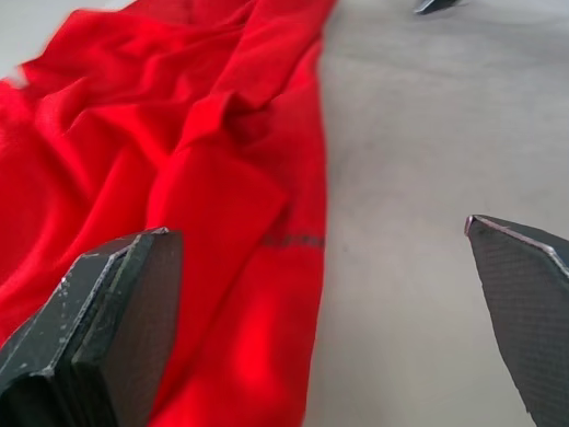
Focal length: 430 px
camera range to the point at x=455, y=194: 7.3 inches.
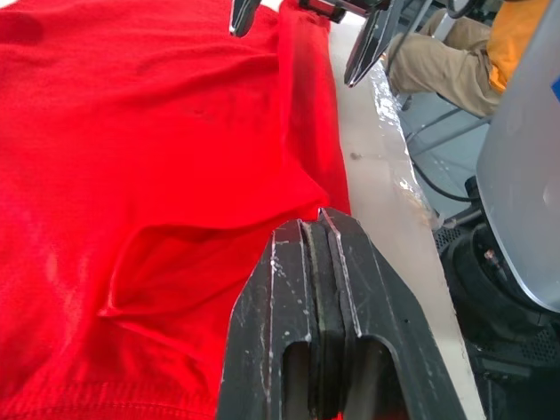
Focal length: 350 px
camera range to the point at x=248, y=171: 8.0 inches.
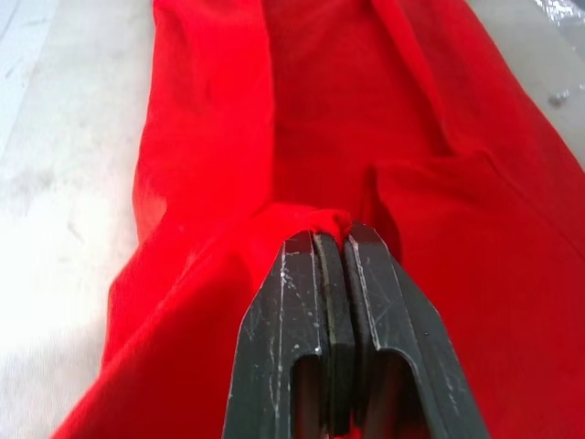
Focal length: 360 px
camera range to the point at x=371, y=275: 2.6 inches.
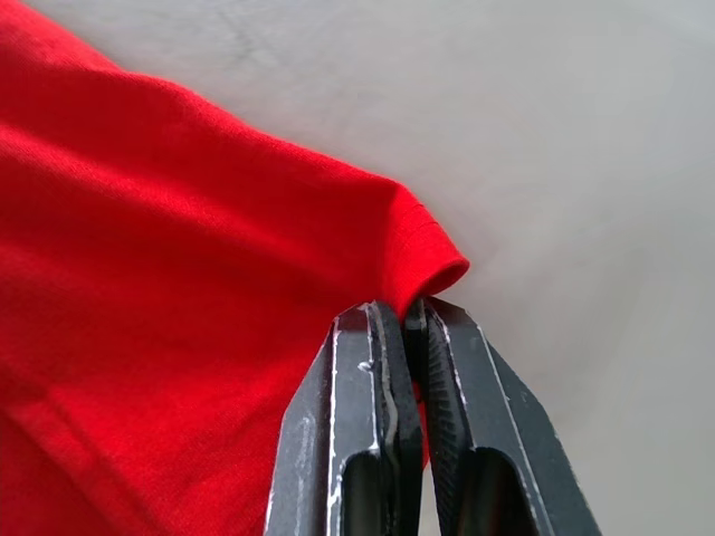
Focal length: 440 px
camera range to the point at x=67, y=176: 4.1 inches.
